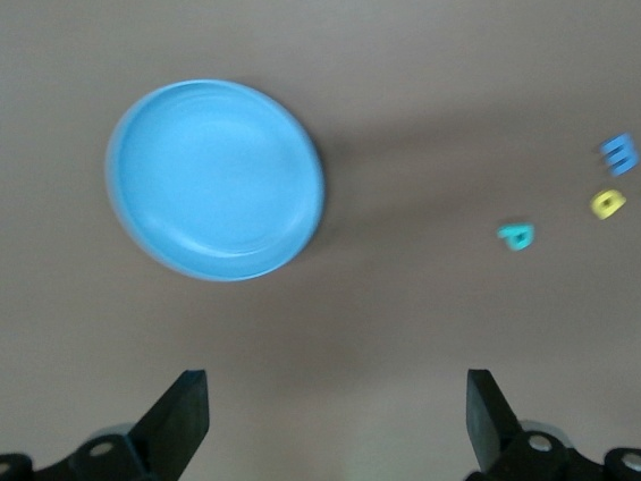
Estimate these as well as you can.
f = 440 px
- How wide must the gripper open to fit around the blue plate?
- 20.0 centimetres
- Find the depth of the blue plate.
- 42.7 centimetres
